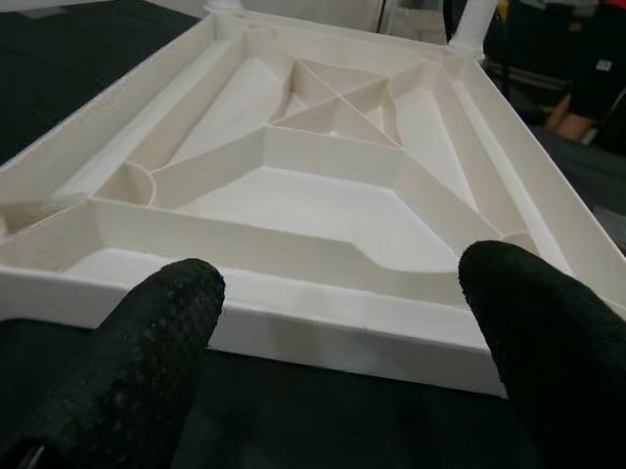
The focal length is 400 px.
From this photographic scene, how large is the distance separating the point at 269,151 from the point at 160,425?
0.203 metres

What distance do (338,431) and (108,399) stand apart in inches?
4.70

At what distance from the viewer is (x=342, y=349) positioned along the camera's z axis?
0.157 meters

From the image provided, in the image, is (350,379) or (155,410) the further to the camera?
(350,379)

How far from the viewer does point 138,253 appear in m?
0.174

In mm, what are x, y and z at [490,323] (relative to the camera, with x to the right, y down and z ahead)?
(38, 19, 86)

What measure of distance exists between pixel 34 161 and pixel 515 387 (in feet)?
0.643

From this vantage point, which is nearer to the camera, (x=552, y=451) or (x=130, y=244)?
(x=552, y=451)

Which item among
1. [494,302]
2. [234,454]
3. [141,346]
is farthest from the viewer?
[234,454]

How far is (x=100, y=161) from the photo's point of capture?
20.1 cm

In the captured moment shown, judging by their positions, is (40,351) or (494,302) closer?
(494,302)

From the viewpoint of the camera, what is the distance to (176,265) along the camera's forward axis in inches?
3.47

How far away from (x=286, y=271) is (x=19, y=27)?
19.20 inches

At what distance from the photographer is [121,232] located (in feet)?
0.564

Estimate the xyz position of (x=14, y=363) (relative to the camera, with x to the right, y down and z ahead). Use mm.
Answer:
(-115, 49, 150)

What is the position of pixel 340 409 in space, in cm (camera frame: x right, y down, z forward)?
(1.0, 7.1, 16.1)

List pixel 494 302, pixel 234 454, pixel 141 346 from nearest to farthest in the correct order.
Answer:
pixel 141 346
pixel 494 302
pixel 234 454

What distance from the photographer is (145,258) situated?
17.3cm

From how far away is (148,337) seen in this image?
0.213 feet

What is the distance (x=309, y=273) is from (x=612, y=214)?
30.2cm

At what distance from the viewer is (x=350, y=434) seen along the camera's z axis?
15.5 cm

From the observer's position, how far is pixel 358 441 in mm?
153

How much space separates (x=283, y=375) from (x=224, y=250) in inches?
2.31
